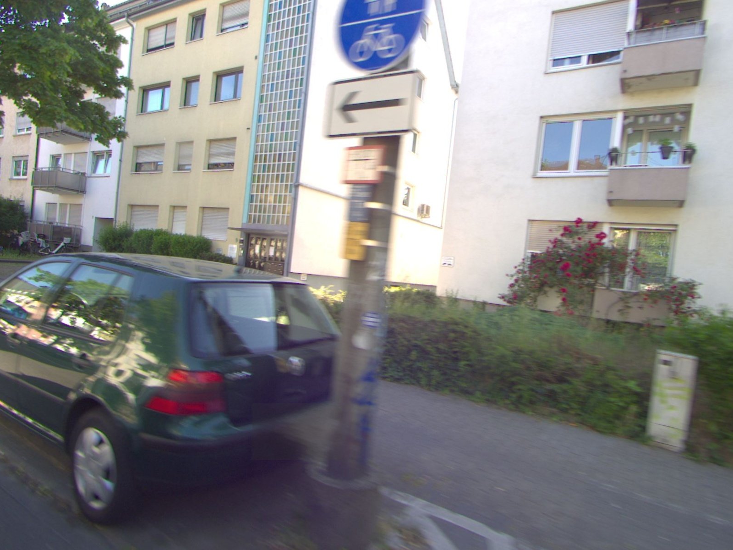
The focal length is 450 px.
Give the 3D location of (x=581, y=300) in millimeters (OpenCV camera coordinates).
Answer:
(5637, 642, 11651)

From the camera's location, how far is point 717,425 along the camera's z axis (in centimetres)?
453

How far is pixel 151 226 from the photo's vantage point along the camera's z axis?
71.4 feet

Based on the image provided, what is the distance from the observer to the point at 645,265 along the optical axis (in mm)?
9932

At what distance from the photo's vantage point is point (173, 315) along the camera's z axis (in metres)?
2.50

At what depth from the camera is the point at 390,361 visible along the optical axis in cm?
642

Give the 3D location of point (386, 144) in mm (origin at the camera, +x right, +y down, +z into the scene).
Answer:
(113, -689, 2497)

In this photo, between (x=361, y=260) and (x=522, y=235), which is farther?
(x=522, y=235)

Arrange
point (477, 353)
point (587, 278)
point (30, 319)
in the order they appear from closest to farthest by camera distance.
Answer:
point (30, 319) → point (477, 353) → point (587, 278)

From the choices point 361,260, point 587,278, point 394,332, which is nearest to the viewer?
point 361,260

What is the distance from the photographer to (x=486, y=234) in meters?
13.3

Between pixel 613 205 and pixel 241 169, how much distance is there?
1340cm

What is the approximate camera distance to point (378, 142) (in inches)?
98.0

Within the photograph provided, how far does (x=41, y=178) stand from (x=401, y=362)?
87.0 feet

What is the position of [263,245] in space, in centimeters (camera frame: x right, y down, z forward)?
(-405, -111, 1797)

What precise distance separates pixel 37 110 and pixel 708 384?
12.1 metres

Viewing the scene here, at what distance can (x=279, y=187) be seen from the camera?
56.0 feet

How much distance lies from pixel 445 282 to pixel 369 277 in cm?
1168

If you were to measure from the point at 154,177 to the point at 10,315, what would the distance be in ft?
64.7

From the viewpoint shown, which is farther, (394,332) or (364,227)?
(394,332)

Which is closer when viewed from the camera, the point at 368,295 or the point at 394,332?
the point at 368,295

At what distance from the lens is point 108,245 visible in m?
21.1

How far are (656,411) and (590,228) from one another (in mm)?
7934
